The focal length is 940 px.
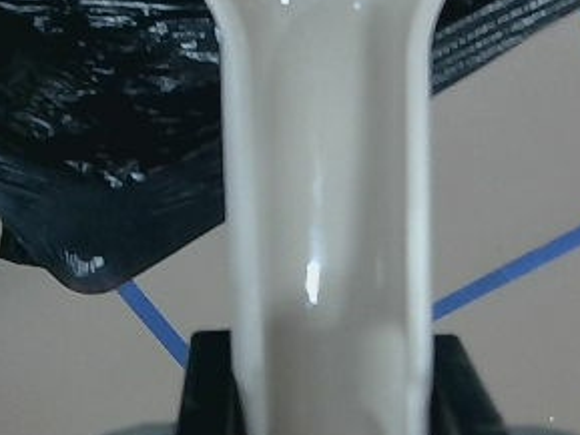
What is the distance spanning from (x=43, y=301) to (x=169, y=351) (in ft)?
0.214

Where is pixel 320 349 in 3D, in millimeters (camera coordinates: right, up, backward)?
(5, -21, -151)

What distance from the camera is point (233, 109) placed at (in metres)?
0.147

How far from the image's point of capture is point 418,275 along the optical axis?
0.147m

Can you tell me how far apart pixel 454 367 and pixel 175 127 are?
17.2cm

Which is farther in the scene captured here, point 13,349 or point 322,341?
point 13,349

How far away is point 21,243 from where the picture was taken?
33.4 cm

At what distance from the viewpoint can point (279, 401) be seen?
15.2cm

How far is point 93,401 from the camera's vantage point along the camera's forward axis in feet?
1.541

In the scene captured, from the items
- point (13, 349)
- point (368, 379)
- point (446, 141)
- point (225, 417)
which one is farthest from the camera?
point (13, 349)

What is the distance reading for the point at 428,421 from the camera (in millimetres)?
148

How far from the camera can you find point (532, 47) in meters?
0.394

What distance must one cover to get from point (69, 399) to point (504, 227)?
227 millimetres

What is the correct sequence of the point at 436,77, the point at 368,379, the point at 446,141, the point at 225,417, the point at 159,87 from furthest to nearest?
the point at 446,141, the point at 436,77, the point at 159,87, the point at 368,379, the point at 225,417

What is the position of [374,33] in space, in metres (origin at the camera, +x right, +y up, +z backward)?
(0.014, 0.030, -0.150)

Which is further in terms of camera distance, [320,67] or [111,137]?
[111,137]

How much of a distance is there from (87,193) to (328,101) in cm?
16.5

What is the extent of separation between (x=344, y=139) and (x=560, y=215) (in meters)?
0.306

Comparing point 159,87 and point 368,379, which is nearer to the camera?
point 368,379

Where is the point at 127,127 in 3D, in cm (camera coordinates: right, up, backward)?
(-5.1, 2.9, -29.5)

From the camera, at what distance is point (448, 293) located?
0.451m

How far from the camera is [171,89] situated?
29.5 cm
